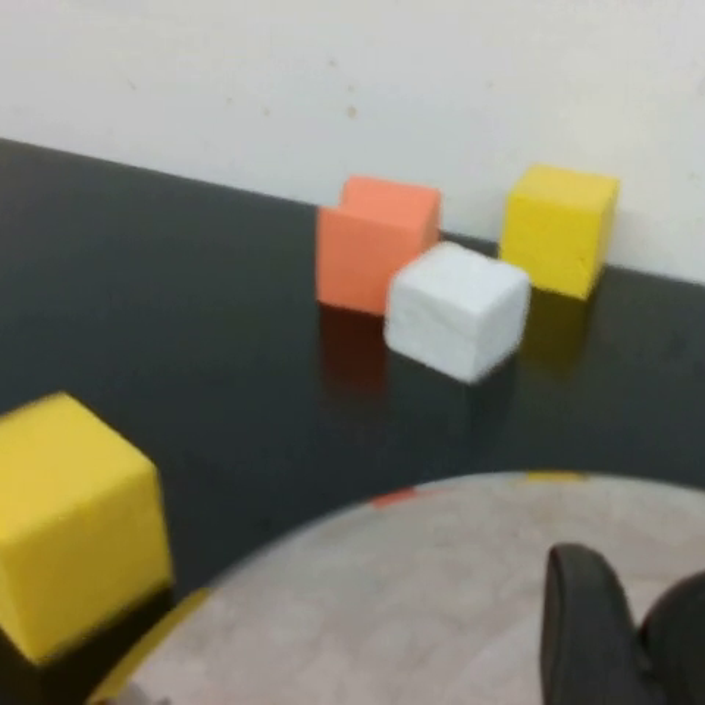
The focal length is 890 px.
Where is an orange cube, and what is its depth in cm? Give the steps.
Pixel: (375, 243)
Edges: (363, 314), (386, 180)
Size in the image = √((386 − 363)² + (314 − 180)²) = 136 px
True size ≈ 5.1 cm
Distance = focal length × true size / size in the image = 890 × 5.1 / 136 = 33.4 cm
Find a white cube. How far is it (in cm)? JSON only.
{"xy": [457, 310], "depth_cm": 28.1}
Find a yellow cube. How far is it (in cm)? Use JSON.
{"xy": [44, 513], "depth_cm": 17.5}
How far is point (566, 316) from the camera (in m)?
0.33
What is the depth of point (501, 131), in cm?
36.1
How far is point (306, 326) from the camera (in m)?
0.31
